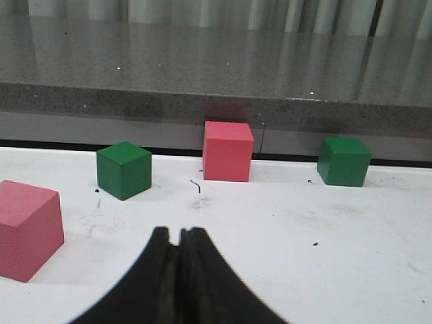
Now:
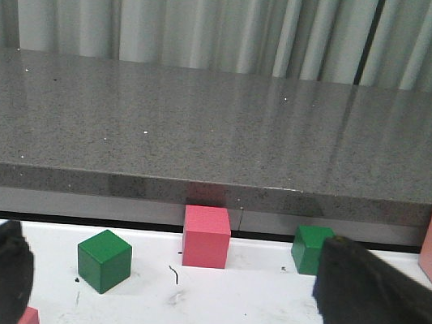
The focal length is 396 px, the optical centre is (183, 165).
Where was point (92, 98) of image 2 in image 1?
[104, 44]
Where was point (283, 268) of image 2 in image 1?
[309, 181]
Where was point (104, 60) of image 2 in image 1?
[114, 22]
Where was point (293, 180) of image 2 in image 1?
[316, 94]
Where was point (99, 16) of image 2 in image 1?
out of view
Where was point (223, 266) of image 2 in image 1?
[246, 179]
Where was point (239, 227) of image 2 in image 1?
[261, 149]
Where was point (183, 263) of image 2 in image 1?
[205, 177]
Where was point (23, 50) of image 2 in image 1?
[33, 16]
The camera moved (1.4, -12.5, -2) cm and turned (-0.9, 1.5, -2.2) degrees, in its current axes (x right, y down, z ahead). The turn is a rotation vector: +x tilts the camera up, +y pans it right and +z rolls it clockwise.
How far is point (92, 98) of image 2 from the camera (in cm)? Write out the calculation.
Same point in image 1: (104, 44)
Lens distortion: small
Corrected for the turn = (104, 44) rotated by (0.9, -1.5, 2.2) degrees = (98, 33)
Shift in y = 33 − 98 = -65 px
Pixels from centre = 33 − 165 = -132 px
Depth = (focal length × move down − pixels from centre × move ahead) ÷ shift = (396 × (-12.5) − (-132) × (-2)) ÷ (-65) = (-4950 − 264) ÷ (-65) = -5214 ÷ (-65) = 80.2 cm
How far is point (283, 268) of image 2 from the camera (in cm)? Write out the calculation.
Same point in image 1: (309, 181)
Lens distortion: small
Corrected for the turn = (309, 181) rotated by (0.9, -1.5, 2.2) degrees = (297, 179)
Shift in y = 179 − 268 = -89 px
Pixels from centre = 179 − 165 = 14 px
Depth = (focal length × move down − pixels from centre × move ahead) ÷ shift = (396 × (-12.5) − 14 × (-2)) ÷ (-89) = (-4950 − (-28)) ÷ (-89) = -4922 ÷ (-89) = 55.3 cm
